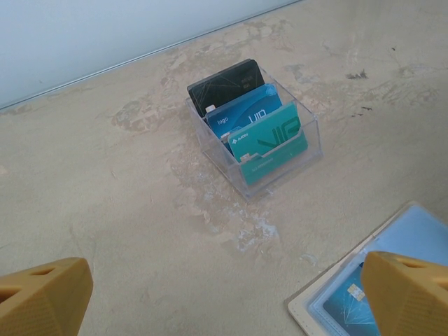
Does the teal-blue card at (350, 304) appear somewhere other than left of the photo's centre?
Yes
Would `dist(the black card at (227, 87)) < dist(the teal-blue card at (350, 304))` evaluate to true, with dist measured from the camera?
No
Moving leftward in the image from the teal-blue card at (350, 304), is the gripper heading toward or away from the black card at (227, 87)?
Toward
